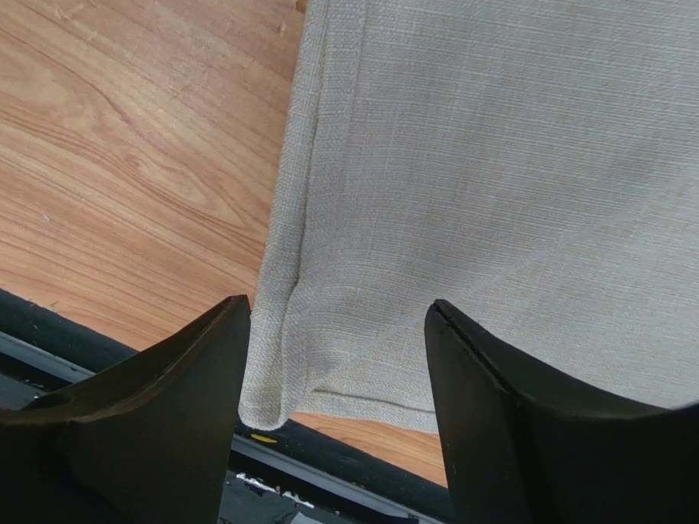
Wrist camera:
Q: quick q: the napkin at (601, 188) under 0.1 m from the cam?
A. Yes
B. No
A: B.
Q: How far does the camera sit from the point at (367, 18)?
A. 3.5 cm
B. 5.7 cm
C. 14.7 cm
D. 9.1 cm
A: C.
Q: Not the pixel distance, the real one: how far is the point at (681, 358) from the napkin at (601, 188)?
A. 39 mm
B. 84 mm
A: B.
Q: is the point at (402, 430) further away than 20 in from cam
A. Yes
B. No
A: B.
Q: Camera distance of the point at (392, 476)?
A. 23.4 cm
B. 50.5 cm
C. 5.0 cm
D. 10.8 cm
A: A.
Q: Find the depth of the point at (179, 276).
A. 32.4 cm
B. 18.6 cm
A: B.
